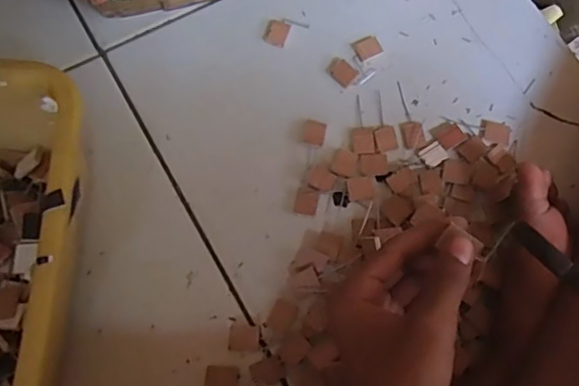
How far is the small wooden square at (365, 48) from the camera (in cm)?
54.6
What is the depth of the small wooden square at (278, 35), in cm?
54.0
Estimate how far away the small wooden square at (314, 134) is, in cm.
51.1
